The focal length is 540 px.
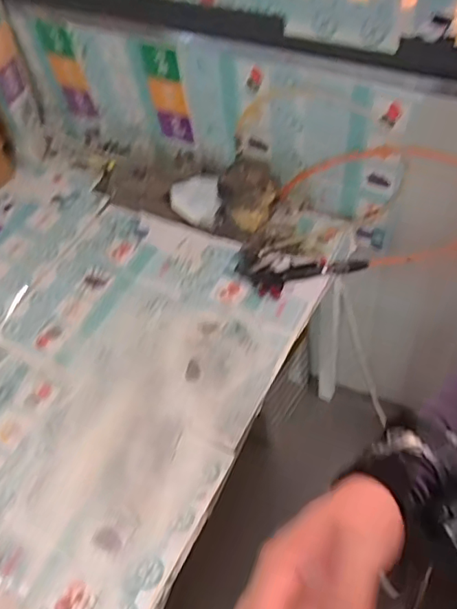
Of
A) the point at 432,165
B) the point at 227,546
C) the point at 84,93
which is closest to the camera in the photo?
the point at 432,165

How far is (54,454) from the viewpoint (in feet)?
2.954

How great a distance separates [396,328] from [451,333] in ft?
0.540

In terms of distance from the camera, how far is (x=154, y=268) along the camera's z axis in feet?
3.636

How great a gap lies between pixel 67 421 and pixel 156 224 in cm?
46.7

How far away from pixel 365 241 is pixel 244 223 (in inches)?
11.00

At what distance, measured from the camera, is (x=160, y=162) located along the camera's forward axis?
1279 mm

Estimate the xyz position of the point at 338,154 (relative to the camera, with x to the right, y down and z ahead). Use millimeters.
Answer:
(212, -283, 1017)

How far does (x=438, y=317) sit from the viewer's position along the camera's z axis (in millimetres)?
1461

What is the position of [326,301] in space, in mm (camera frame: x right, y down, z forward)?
(271, -7, 1445)

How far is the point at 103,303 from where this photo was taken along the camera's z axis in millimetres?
1085

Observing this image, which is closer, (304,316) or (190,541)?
(190,541)

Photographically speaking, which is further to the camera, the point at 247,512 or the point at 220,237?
the point at 247,512

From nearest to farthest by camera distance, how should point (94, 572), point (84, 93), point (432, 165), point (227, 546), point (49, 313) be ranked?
point (94, 572)
point (432, 165)
point (49, 313)
point (84, 93)
point (227, 546)

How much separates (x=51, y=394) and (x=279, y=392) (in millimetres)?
868

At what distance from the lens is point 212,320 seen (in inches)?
40.31

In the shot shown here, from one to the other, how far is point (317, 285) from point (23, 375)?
573 millimetres

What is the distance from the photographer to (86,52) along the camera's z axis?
115.8 cm

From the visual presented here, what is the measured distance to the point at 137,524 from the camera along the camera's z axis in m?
0.817

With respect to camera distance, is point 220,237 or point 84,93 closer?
point 220,237

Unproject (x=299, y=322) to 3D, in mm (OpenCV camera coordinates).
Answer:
(133, 34, 986)

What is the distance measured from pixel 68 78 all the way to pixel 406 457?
118.5 cm

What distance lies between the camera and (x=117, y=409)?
3.067 feet
